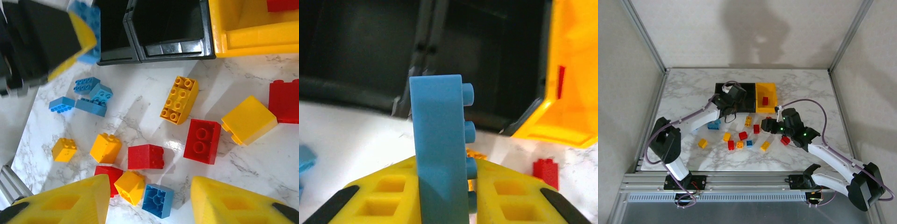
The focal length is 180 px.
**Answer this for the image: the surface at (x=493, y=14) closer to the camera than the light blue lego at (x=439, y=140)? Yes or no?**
No.

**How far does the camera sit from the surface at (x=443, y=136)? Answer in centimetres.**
6.8

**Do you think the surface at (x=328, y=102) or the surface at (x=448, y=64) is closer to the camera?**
surface at (x=328, y=102)

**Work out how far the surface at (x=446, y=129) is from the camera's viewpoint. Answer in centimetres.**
6.8

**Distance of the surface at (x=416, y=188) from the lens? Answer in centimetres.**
6.4

